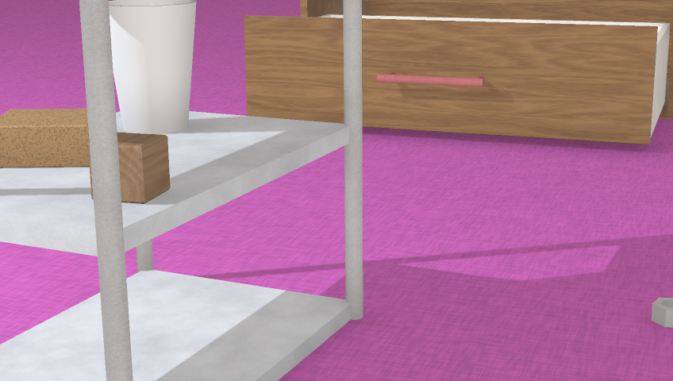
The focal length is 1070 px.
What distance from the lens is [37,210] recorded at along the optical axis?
0.56 meters

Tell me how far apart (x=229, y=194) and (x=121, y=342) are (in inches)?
4.93

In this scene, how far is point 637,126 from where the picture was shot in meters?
1.30

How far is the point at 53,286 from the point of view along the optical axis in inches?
34.40

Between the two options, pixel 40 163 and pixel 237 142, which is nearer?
pixel 40 163

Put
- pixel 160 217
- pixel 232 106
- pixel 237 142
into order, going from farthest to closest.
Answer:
pixel 232 106
pixel 237 142
pixel 160 217

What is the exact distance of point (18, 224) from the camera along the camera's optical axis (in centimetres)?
53.8

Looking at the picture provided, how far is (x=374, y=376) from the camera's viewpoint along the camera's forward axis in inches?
27.60

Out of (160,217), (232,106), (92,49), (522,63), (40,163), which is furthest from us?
(232,106)

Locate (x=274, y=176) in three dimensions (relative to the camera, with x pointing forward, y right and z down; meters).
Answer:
(0.664, -0.038, -0.009)

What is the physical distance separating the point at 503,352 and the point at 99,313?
293mm

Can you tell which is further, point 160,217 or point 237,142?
point 237,142

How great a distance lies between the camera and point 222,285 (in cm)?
83.7

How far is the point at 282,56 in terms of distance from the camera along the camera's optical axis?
4.729 feet

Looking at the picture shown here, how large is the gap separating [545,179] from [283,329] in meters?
0.54

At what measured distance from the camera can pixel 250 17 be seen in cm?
144.4

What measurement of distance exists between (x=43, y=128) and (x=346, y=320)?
27.1 cm

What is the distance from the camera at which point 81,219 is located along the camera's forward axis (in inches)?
21.22

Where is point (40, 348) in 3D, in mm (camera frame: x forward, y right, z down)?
(721, -200, 106)

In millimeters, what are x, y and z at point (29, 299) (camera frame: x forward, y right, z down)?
(846, -243, 86)

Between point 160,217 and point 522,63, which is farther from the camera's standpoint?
point 522,63

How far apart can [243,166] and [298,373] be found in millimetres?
152

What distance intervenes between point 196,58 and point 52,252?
4.175 ft
